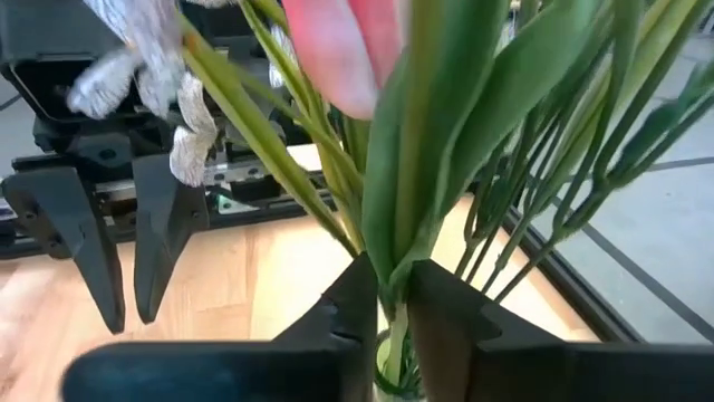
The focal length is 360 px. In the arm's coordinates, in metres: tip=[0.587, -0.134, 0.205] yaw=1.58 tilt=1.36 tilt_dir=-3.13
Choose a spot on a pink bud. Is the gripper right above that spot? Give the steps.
Pink bud: pixel (347, 50)
Where the gripper would land: (394, 264)
Offset right in the image ≈ -0.014 m
Offset up in the image ≈ 0.019 m
Image right, in the arm's axes = (cos(yaw), sin(yaw)) = (cos(1.58), sin(1.58)) = (-0.009, 1.000)
Image up, in the arm's axes = (-sin(yaw), cos(yaw)) = (-1.000, -0.009)
Move = offset right * image right + offset up * image up = -0.014 * (-0.009, 1.000) + 0.019 * (-1.000, -0.009) = (-0.019, -0.014) m
Goal = tip + move = (0.587, -0.134) + (-0.019, -0.014) = (0.568, -0.148) m
Distance to move = sqrt((-0.019)^2 + (-0.014)^2) = 0.024 m
Lined up (within 0.02 m)? 0.024 >= 0.02, so no
